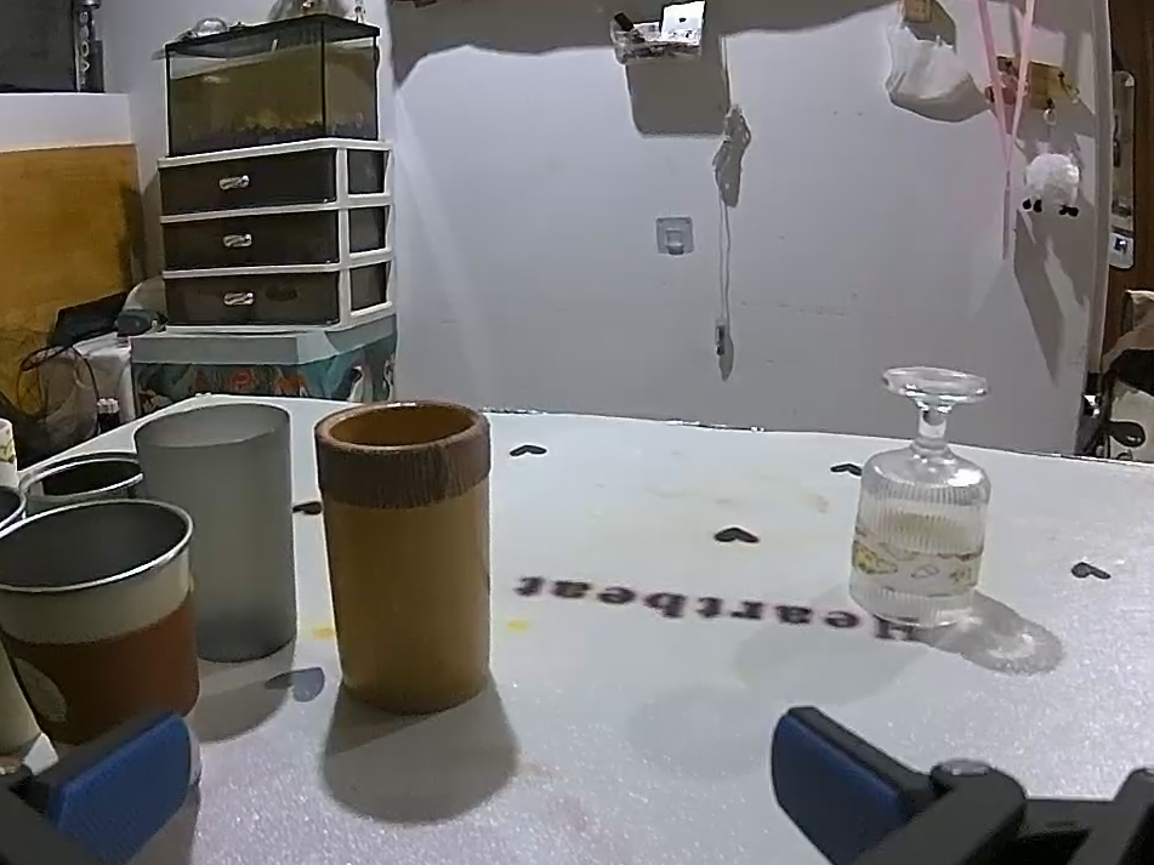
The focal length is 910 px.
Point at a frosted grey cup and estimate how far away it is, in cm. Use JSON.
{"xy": [222, 462], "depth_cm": 39.4}
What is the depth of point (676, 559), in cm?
52.9
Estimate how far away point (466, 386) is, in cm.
152.2
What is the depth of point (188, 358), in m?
1.34
